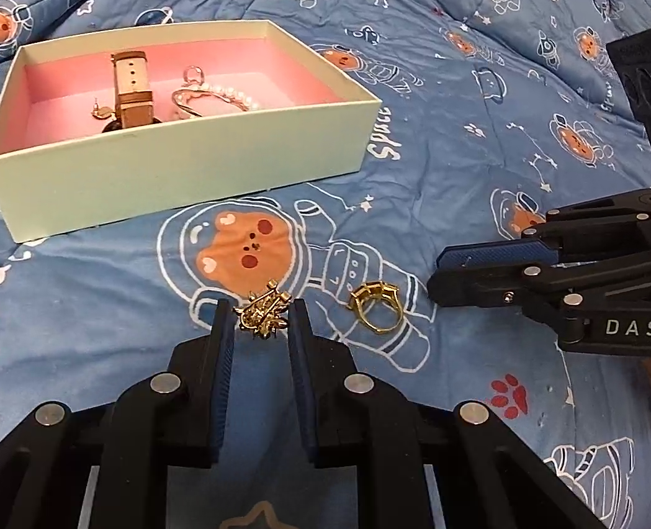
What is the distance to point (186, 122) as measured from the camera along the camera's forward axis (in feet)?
0.463

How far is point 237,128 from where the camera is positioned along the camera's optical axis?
0.157 metres

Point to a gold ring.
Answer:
(375, 305)

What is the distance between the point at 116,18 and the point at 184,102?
0.188 meters

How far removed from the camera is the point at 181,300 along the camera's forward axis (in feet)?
0.474

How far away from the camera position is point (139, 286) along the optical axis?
142 millimetres

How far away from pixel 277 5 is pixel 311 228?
0.343 metres

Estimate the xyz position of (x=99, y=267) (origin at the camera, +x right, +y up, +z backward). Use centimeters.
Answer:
(-9.4, -0.4, -14.0)

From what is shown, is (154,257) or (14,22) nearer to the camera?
(154,257)

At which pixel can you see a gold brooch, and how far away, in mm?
[263, 314], 130 mm

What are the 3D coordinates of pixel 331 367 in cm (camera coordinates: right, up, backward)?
(0.2, -2.6, -9.3)

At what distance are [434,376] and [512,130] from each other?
0.299 meters

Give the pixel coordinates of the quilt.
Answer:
(446, 89)

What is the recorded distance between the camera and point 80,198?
13.8 centimetres

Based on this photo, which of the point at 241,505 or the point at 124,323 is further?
the point at 124,323

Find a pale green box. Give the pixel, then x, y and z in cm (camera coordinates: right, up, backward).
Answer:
(173,158), at (-6.5, 4.6, -15.1)

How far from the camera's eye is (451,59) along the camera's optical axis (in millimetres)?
420

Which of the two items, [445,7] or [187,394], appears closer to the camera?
[187,394]

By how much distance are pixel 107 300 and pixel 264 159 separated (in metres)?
0.099

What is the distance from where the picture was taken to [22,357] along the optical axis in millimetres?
104

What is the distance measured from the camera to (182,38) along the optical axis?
0.234m
